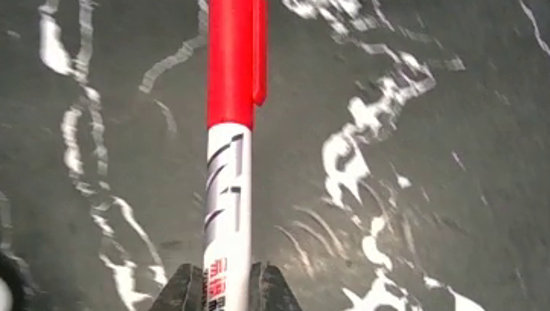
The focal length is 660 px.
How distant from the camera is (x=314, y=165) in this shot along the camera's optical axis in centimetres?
25.1

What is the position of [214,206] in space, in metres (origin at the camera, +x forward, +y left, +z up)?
(0.143, 0.013, -0.011)

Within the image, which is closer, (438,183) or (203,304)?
(203,304)

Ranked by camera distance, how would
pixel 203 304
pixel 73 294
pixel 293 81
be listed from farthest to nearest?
pixel 293 81, pixel 73 294, pixel 203 304

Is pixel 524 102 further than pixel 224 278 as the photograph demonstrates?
Yes

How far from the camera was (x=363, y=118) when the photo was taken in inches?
10.06

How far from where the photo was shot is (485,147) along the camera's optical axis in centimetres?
25.1

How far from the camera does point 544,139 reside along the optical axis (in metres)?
0.251

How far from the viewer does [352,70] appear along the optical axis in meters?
0.261

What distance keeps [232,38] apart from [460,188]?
12.4 centimetres

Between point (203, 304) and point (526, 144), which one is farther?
point (526, 144)

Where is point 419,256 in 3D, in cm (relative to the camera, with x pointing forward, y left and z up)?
(23.9, -5.3, -3.7)

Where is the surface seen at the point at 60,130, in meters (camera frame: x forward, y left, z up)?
(0.257, 0.084, 0.010)

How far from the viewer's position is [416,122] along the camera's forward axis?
25.4 centimetres

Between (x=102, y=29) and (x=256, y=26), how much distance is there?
0.126m

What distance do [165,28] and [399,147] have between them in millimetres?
104

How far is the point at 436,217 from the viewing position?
0.244 meters

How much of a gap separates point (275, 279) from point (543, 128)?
0.162 metres

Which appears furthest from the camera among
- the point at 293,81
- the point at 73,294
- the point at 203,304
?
the point at 293,81

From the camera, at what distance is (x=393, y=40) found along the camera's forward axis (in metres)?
0.265

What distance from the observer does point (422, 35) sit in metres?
0.265

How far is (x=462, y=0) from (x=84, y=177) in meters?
0.164

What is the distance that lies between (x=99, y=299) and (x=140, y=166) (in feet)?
0.170
